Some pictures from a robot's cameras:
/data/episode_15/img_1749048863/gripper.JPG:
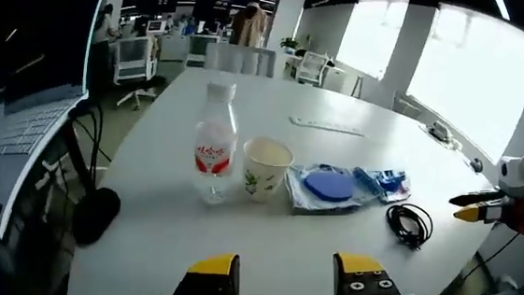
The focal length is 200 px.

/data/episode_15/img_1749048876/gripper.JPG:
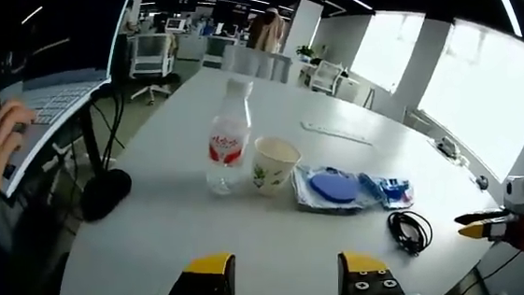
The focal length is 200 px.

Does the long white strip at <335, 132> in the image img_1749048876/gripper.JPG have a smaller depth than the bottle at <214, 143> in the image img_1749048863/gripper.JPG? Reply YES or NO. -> NO
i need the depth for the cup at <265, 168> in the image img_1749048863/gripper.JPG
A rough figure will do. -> Roughly 26 centimeters
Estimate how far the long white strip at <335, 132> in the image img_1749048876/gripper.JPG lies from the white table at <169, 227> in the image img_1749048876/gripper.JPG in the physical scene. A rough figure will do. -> Roughly 59 centimeters
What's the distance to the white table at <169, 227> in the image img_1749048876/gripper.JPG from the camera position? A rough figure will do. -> Roughly 22 centimeters
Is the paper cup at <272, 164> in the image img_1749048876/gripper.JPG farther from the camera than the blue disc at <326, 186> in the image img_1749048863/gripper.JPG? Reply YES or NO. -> NO
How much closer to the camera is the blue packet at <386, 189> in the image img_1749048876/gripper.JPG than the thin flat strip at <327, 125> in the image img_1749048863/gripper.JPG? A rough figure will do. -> 24 centimeters
